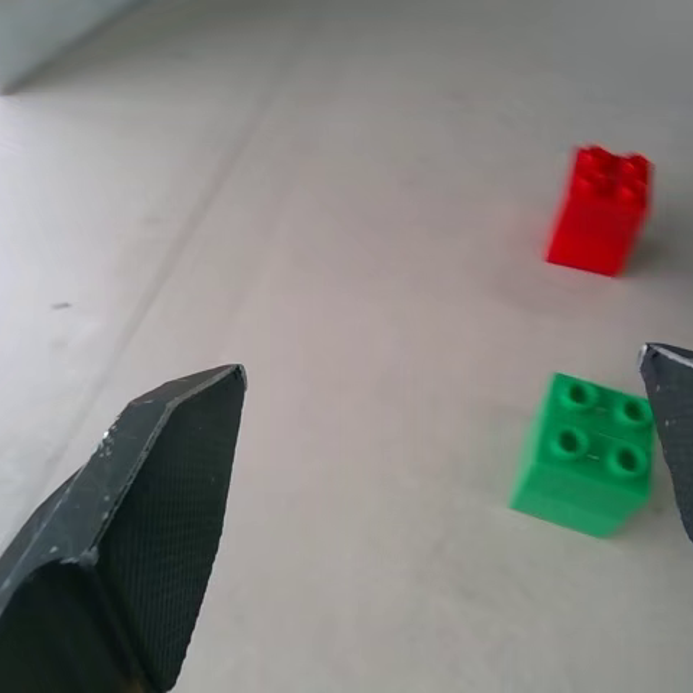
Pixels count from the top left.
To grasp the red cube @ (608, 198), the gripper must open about 0.03 meters.
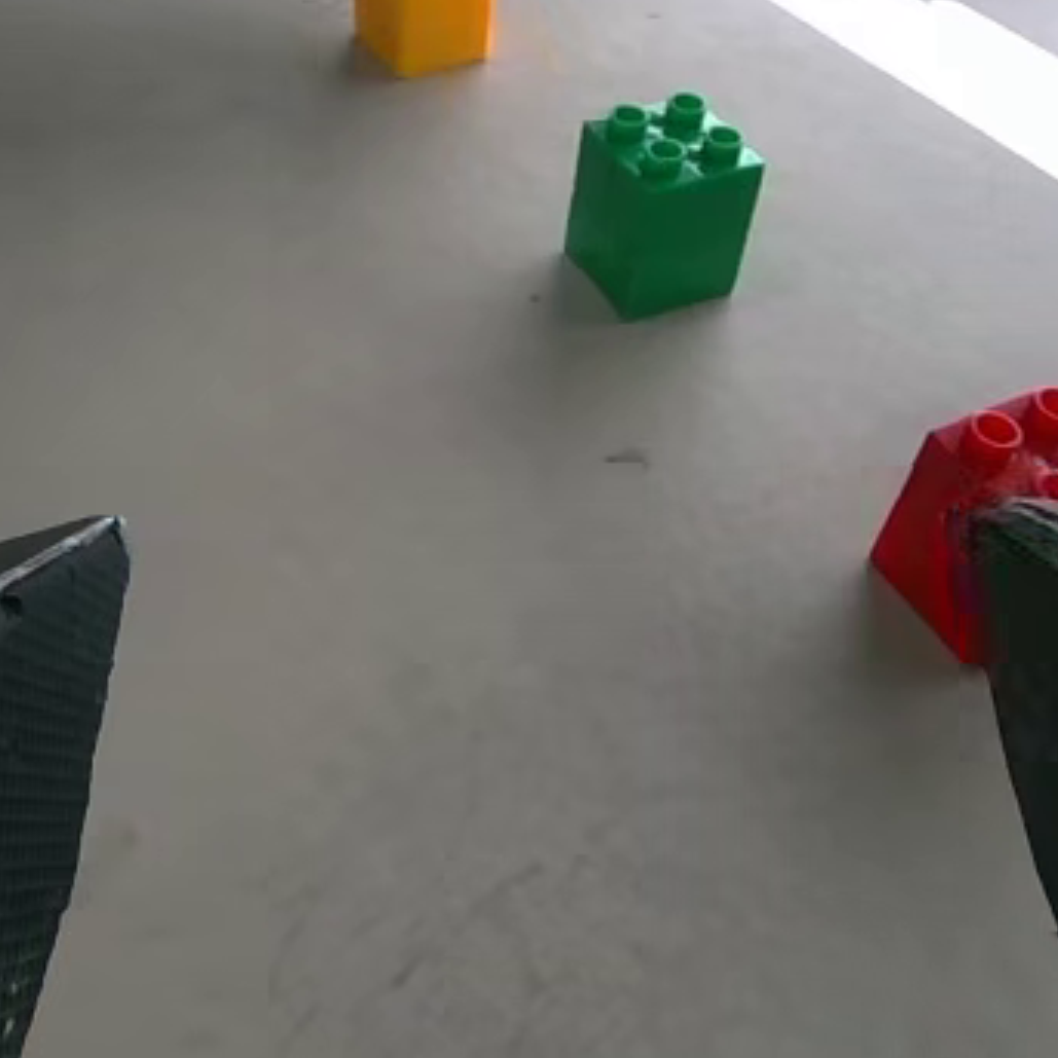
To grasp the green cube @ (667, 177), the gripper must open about 0.04 meters.
